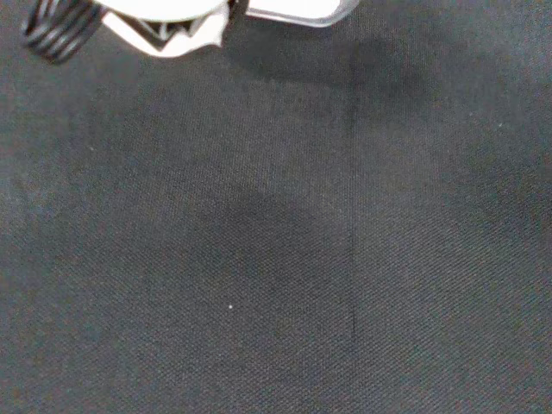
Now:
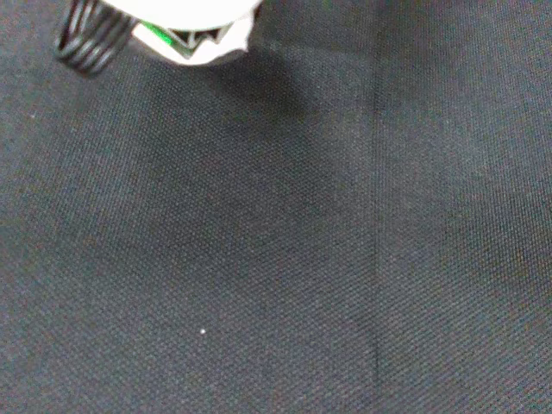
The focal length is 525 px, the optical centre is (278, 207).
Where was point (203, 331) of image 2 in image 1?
[230, 307]
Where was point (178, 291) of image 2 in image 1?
[212, 279]
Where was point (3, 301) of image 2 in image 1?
[89, 290]
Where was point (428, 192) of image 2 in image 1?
[392, 197]
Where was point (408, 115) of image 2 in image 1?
[377, 136]
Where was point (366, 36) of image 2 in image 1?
[345, 71]
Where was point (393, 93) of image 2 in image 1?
[366, 119]
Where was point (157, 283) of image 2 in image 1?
[196, 273]
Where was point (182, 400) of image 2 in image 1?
[219, 354]
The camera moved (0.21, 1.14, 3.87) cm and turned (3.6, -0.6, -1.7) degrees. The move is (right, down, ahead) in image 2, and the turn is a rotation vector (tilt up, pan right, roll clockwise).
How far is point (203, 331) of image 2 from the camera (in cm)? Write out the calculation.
Same point in image 1: (230, 307)
Lens distortion: small
Without the rotation = (230, 307) rotated by (-3.6, 0.6, 1.7) degrees = (231, 340)
Disparity in x = 231 − 203 = 28 px
Pixels from centre = 231 − 278 = -47 px
Depth = (focal length × move right − pixels from centre × move ahead) / disparity = (525 × 0.21 − (-47) × 3.87) / 28 = (110.25 − (-181.89)) / 28 = 292.14 / 28 = 10.4 cm
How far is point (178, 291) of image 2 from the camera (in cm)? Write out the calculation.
Same point in image 1: (212, 279)
Lens distortion: small
Without the rotation = (212, 279) rotated by (-3.6, 0.6, 1.7) degrees = (214, 311)
Disparity in x = 214 − 178 = 36 px
Pixels from centre = 214 − 278 = -64 px
Depth = (focal length × move right − pixels from centre × move ahead) / disparity = (525 × 0.21 − (-64) × 3.87) / 36 = (110.25 − (-247.68)) / 36 = 357.93 / 36 = 9.9 cm
